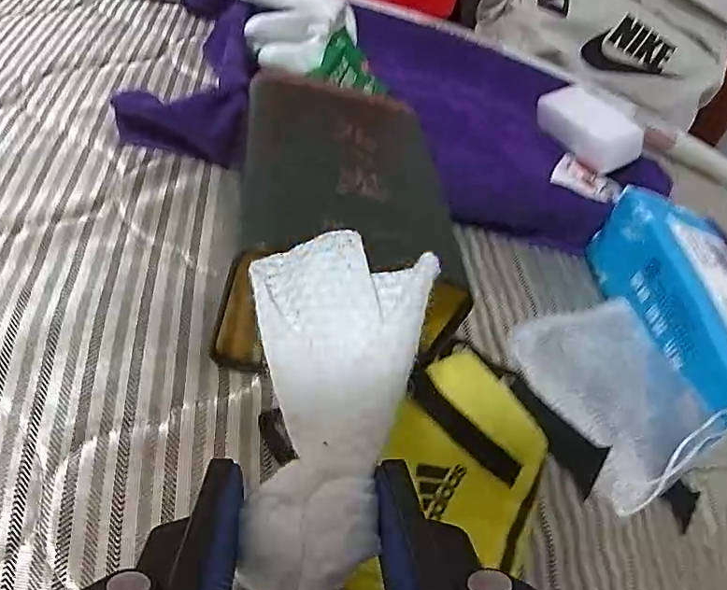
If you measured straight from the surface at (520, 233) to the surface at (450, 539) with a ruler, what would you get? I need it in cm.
26.7

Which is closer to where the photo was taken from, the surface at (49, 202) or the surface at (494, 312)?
surface at (49, 202)

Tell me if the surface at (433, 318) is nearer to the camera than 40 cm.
yes

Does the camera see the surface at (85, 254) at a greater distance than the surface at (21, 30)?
no

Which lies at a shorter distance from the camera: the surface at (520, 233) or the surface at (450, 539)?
surface at (450, 539)

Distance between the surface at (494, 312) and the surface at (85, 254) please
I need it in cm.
19.3

